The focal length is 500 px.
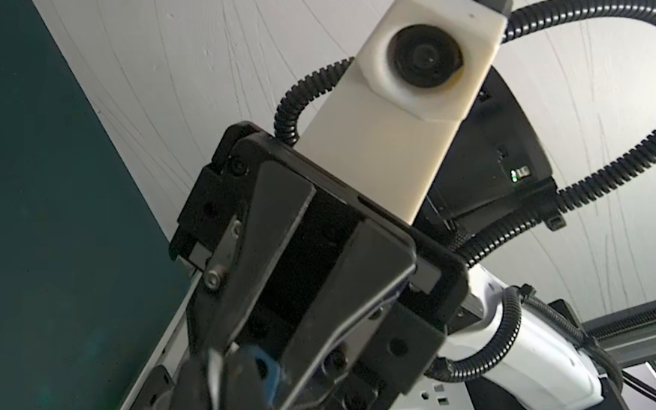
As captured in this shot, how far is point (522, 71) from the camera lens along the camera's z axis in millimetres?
673

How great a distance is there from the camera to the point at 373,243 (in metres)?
0.17

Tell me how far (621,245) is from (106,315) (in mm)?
633

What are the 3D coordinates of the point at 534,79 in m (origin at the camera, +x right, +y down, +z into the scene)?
(0.241, -0.150, 0.677)

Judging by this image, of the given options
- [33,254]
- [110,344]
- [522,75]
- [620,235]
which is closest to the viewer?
[33,254]

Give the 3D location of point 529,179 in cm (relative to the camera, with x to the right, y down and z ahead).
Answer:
(8.5, -1.4, 25.3)

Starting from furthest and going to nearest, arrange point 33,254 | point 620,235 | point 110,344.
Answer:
point 620,235 > point 110,344 > point 33,254

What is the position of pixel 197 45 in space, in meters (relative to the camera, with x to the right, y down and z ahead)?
(-0.186, -0.214, 0.683)

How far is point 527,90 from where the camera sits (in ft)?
2.24

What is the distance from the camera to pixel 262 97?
2.312ft

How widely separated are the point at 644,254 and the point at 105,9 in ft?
2.53

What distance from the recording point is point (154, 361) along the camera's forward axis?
0.62 meters

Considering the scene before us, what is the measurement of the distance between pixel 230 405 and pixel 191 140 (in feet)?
2.27

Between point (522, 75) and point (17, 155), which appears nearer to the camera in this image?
point (17, 155)

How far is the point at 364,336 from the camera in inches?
6.88

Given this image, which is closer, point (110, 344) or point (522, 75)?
point (110, 344)

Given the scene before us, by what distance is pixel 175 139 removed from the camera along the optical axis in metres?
0.74

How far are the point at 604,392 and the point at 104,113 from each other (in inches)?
25.81

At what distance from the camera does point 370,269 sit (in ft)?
0.54

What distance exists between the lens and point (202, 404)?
8.4 cm

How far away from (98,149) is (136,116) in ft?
0.33

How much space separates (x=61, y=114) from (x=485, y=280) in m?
0.52
